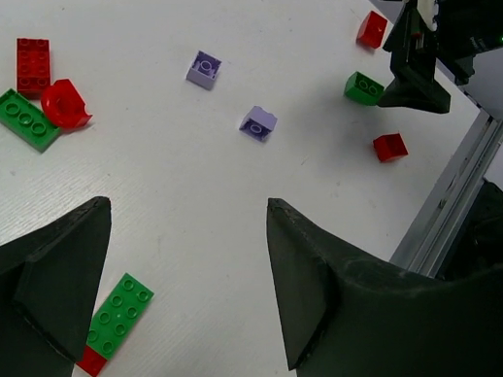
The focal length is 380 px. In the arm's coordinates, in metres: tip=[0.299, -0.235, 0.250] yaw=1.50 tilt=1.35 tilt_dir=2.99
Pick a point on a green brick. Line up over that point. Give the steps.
Green brick: pixel (12, 110)
Going straight down, the gripper lands at: (119, 282)
Gap right in the picture ~ -0.119 m
Gap up in the picture ~ 0.160 m
Picture right, in the arm's axes = (cos(yaw), sin(yaw)) = (cos(1.50), sin(1.50)) = (0.071, 0.997)
Picture up, in the arm's axes = (-sin(yaw), cos(yaw)) = (-0.997, 0.071)
Move = gap right * picture right + gap up * picture up = -0.119 * (0.071, 0.997) + 0.160 * (-0.997, 0.071) = (-0.168, -0.107) m
Goal = tip + move = (0.299, -0.235) + (-0.168, -0.107) = (0.131, -0.342) m
Distance to move = sqrt((-0.168)**2 + (-0.107)**2) = 0.199 m
Already lined up (within 0.02 m)? 0.199 >= 0.02, so no
